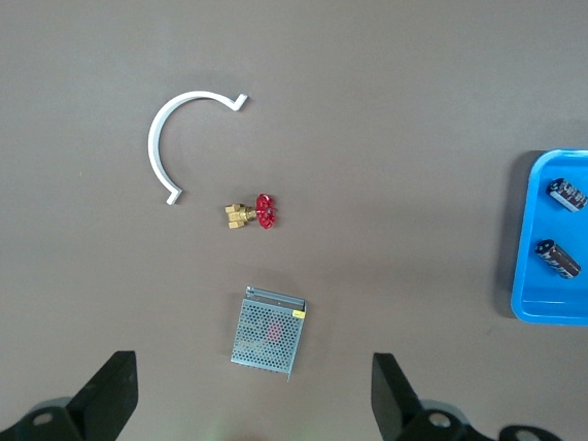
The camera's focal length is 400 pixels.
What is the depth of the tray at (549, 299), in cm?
60.1
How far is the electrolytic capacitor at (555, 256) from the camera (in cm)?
57.5
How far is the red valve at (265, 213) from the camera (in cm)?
58.8
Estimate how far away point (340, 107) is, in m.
0.593
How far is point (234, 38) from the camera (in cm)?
58.2
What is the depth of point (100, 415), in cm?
12.2
